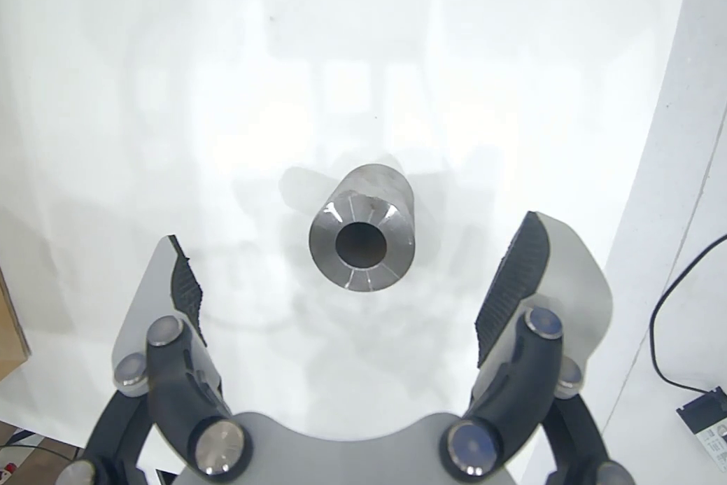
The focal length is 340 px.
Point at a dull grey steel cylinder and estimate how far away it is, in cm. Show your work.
Pixel: (363, 229)
Edges: (310, 227), (414, 227)
Span in the image = 414 - 310 = 104 px
Actual span ≈ 3.7 cm
Depth = focal length * actual span / span in the image = 340 * 3.7 / 104 = 12.1 cm
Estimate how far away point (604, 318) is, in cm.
7.4
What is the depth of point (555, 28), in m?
0.132
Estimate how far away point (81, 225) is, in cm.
20.0
